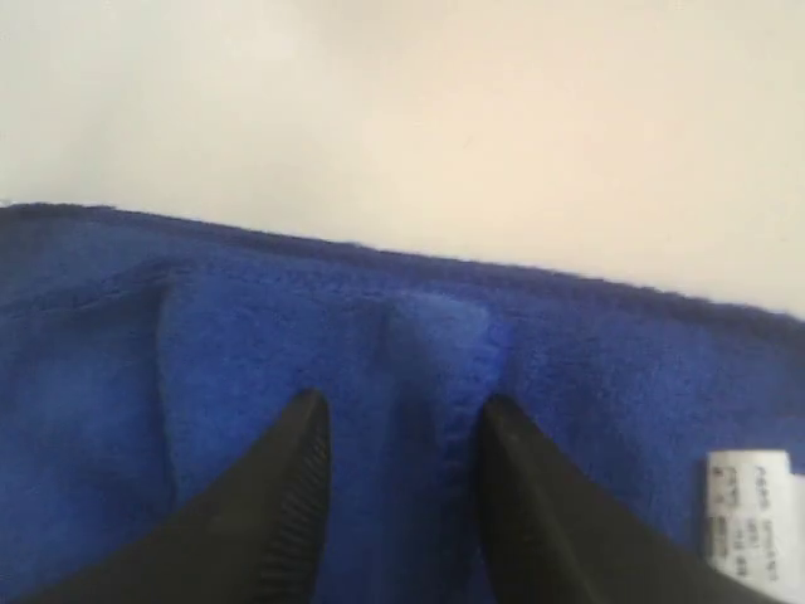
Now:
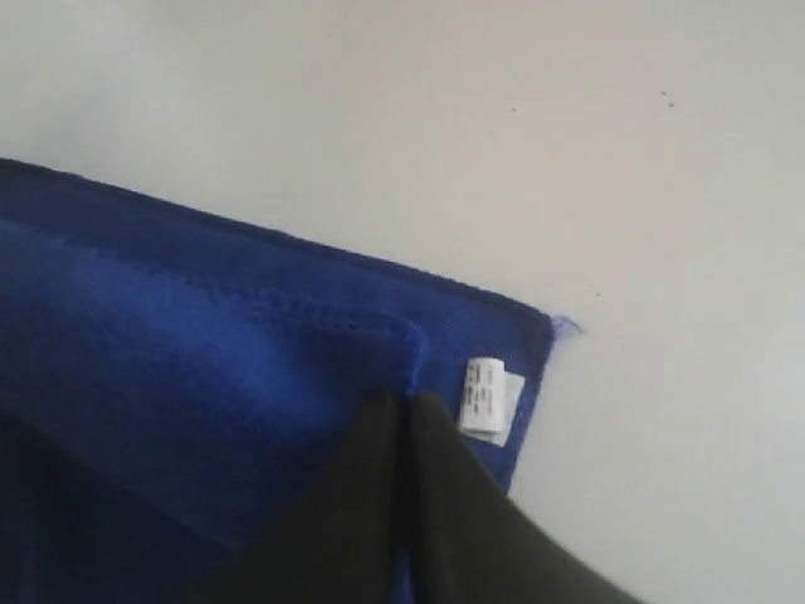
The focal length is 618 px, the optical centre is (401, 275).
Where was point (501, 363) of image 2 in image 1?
[781, 457]
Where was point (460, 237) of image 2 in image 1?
[656, 197]
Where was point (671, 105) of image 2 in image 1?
out of view
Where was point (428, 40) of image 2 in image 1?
out of view
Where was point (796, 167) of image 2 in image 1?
out of view
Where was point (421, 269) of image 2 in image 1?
[587, 271]
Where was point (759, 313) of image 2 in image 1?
out of view
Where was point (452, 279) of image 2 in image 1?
[649, 284]
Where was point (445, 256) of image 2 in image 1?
[630, 238]
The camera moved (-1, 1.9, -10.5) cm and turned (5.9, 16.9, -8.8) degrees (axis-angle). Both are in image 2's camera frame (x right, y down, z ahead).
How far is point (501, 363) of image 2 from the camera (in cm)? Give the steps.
Match in image 1: (781, 457)
Lens distortion: small
Corrected for the turn = (781, 457) rotated by (-5.9, -16.9, 8.8) degrees = (540, 542)
Shift in y = 542 − 363 = 179 px
Pixels from centre = 542 − 275 = 267 px
Depth = (focal length × move down − pixels from centre × move ahead) / shift = (618 × 1.9 − 267 × (-10.5)) / 179 = (1174.2 − (-2803.5)) / 179 = 3977.7 / 179 = 22.2 cm
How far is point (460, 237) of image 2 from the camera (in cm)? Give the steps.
Match in image 1: (656, 197)
Lens distortion: small
Corrected for the turn = (656, 197) rotated by (-5.9, -16.9, 8.8) degrees = (464, 288)
Shift in y = 288 − 237 = 51 px
Pixels from centre = 288 − 275 = 13 px
Depth = (focal length × move down − pixels from centre × move ahead) / shift = (618 × 1.9 − 13 × (-10.5)) / 51 = (1174.2 − (-136.5)) / 51 = 1310.7 / 51 = 25.7 cm
